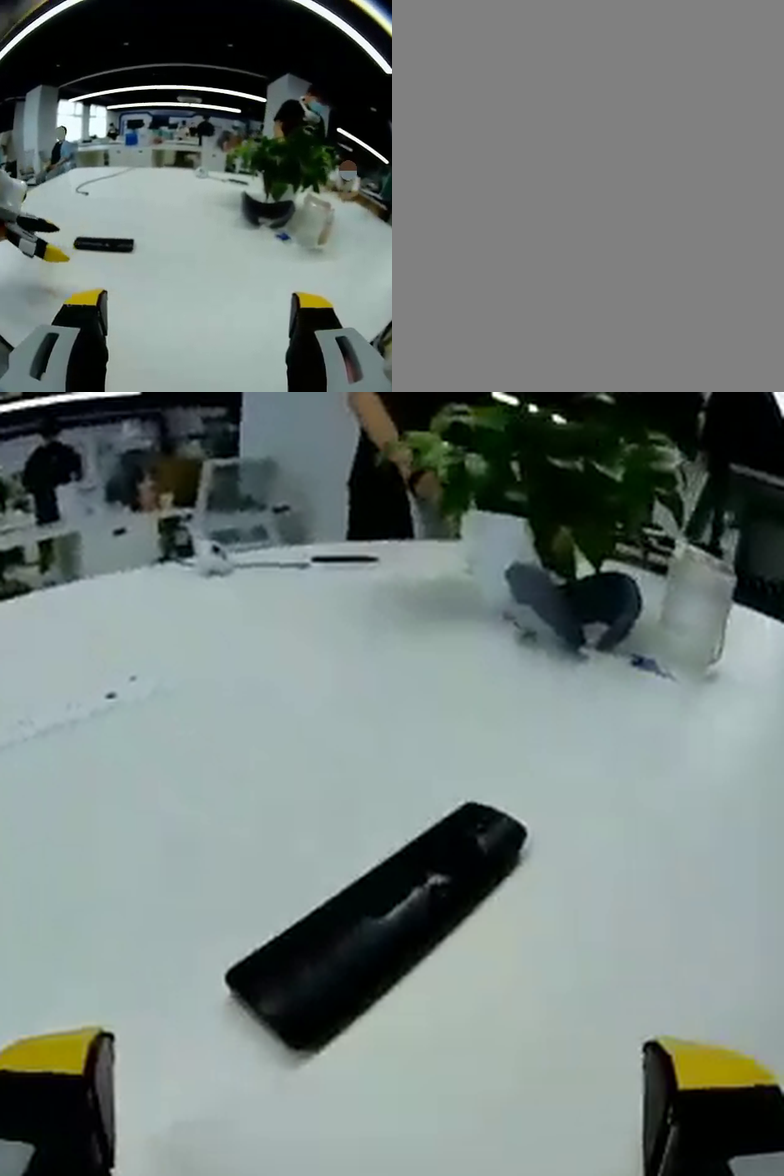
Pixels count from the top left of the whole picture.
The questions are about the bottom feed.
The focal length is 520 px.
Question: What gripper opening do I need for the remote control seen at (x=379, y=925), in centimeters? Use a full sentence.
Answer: Width-wise, the remote control seen at (x=379, y=925) comes in at 4.0 centimetres.

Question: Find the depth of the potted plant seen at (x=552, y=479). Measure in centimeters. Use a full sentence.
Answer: The z-distance from the camera to the potted plant seen at (x=552, y=479) is 49.2 centimetres.

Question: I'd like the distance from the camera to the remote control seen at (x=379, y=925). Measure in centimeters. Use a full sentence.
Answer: From where the picture was taken, the remote control seen at (x=379, y=925) is about 18.9 centimetres away.

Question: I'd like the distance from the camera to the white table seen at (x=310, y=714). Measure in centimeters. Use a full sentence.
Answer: The camera's distance to the white table seen at (x=310, y=714) comes out to 35.5 centimetres.

